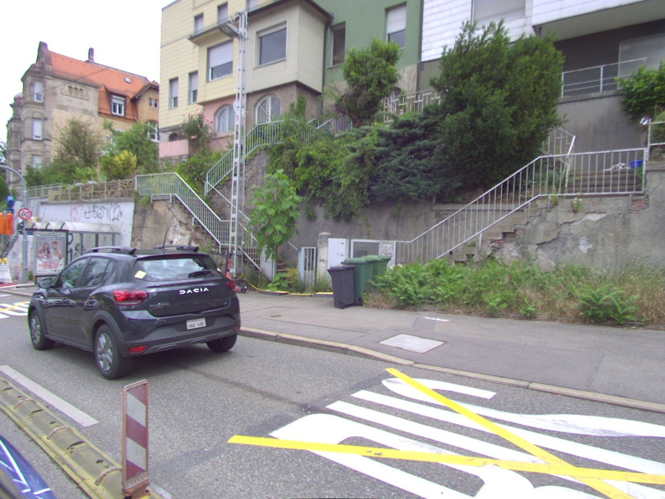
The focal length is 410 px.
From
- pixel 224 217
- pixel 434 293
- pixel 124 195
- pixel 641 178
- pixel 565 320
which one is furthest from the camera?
pixel 124 195

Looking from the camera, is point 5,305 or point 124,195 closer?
point 5,305

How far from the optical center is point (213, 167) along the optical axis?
17344 millimetres

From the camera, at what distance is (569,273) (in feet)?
26.7

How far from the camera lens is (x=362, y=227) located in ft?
43.8

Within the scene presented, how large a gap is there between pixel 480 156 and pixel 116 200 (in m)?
15.8

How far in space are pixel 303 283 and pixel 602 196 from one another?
7.92 meters

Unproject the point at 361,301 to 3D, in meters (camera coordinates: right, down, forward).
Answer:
(0.66, 1.14, 9.37)

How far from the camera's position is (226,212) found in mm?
16984

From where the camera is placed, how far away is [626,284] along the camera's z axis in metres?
6.87

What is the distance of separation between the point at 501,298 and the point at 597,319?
153 centimetres

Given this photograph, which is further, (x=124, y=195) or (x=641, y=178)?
(x=124, y=195)

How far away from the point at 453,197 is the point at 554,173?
279 cm

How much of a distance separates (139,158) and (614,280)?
24.8 m

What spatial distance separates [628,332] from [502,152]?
5281mm

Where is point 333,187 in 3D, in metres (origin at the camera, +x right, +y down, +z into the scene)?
(0.02, -2.05, 14.00)

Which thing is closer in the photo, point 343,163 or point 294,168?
point 343,163

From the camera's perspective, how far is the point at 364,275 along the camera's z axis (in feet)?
30.8

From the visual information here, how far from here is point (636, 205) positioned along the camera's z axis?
26.0 feet

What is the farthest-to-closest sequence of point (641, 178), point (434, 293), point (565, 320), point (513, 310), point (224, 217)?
point (224, 217) > point (641, 178) > point (434, 293) > point (513, 310) > point (565, 320)

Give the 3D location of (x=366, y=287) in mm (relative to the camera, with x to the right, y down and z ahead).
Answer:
(787, 830, 9438)

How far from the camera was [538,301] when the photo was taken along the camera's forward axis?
7388 mm

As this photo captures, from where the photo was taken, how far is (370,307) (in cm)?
914
